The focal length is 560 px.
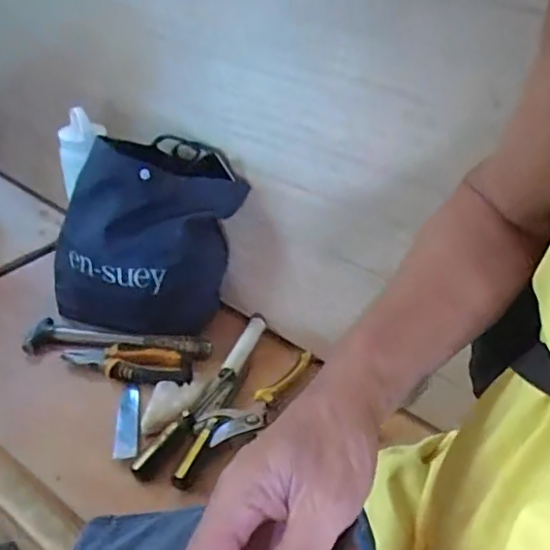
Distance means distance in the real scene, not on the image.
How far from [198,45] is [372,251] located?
1.404 feet

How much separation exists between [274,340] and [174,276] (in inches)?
6.08

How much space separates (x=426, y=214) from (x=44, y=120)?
77.2 cm

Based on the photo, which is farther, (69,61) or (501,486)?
(69,61)

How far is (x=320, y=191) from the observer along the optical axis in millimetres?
695

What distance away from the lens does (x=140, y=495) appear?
0.548 metres

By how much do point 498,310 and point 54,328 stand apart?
0.555 meters

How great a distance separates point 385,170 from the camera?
0.629m

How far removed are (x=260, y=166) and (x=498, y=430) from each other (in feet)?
1.577

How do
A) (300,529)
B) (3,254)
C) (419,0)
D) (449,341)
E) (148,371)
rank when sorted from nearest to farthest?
1. (300,529)
2. (449,341)
3. (419,0)
4. (148,371)
5. (3,254)

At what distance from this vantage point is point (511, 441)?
0.303 m

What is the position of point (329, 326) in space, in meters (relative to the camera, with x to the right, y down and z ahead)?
(0.067, 0.063, 0.684)

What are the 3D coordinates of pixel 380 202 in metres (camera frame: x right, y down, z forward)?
(0.117, -0.080, 0.623)

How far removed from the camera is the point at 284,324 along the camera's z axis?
72.0cm

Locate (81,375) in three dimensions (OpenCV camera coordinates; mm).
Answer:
(-234, 121, 678)

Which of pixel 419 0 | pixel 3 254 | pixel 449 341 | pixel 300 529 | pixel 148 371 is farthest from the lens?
pixel 3 254

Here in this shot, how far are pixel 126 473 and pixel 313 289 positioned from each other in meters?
0.300

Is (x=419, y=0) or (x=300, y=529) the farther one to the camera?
(x=419, y=0)

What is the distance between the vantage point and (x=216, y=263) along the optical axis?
724 millimetres

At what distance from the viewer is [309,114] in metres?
0.675

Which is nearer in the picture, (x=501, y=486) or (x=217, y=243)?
(x=501, y=486)

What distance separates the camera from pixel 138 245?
0.670 metres

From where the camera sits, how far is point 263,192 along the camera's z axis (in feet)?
2.364
